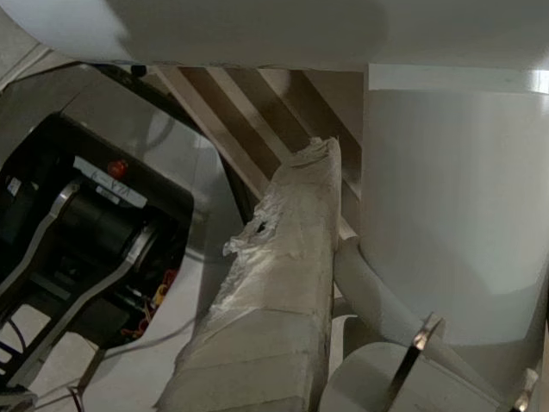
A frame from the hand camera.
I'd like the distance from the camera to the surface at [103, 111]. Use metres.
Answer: 0.906 m.
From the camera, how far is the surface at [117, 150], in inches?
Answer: 36.0 in.
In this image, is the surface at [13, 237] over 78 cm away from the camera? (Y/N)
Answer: Y.
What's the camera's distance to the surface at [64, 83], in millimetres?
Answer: 914 mm.
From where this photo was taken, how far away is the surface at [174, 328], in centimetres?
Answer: 98.1 cm.
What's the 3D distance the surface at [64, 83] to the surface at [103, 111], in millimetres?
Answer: 73 mm.
